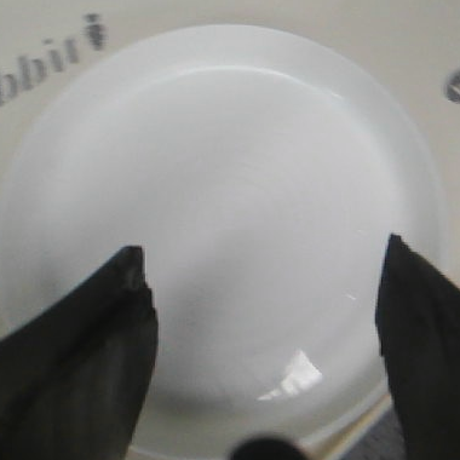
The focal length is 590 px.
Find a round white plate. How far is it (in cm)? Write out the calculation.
Position in the image: (240, 151)
Edges: (76, 81), (381, 394)
Apparent span = √((381 − 76)² + (394 − 81)²) = 437 px
True span ≈ 18.2 cm
Depth = focal length × true span ÷ apparent span = 590 × 18.2 ÷ 437 = 24.6 cm
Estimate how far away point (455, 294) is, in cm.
9.6
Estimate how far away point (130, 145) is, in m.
0.263
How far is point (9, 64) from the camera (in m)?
0.267
